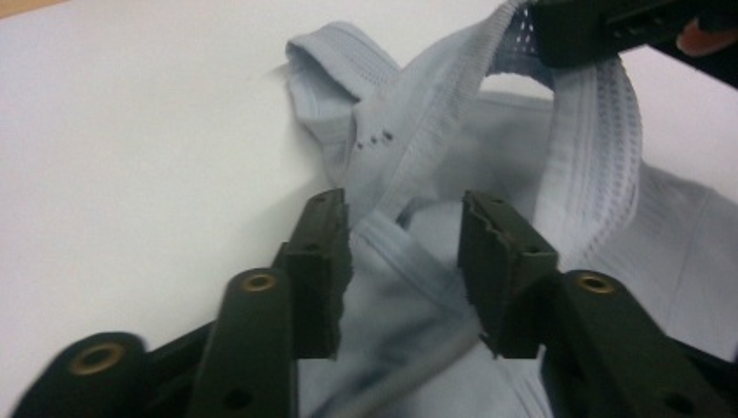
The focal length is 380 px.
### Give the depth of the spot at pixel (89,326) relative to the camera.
15.6 cm

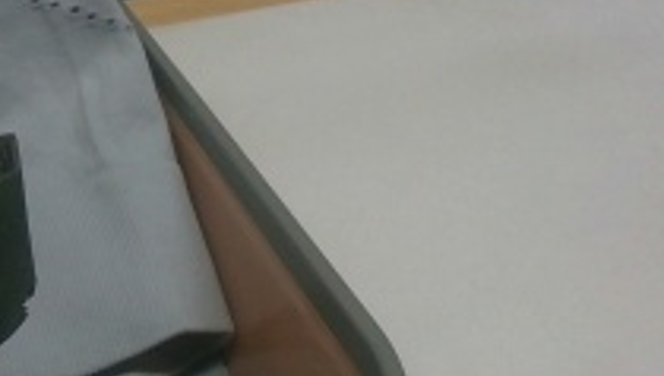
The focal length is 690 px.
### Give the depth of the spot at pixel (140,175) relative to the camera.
20.8 cm

